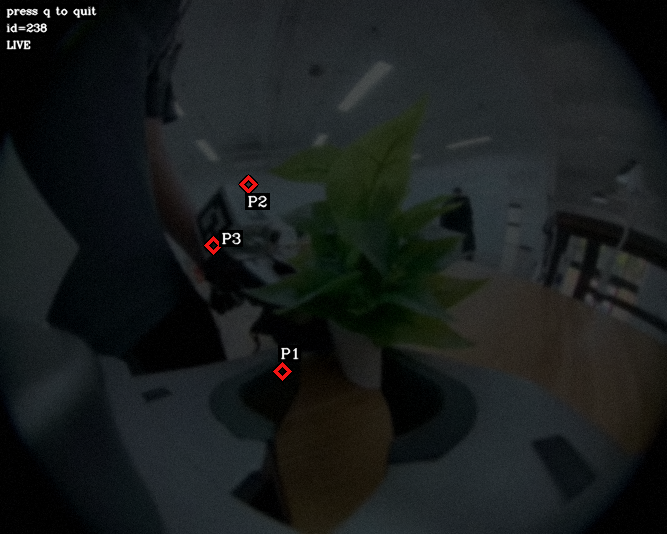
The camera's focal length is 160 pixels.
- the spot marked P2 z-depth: 3963 millimetres
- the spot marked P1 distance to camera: 83 millimetres
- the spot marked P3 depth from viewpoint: 158 millimetres
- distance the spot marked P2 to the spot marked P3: 5204 millimetres
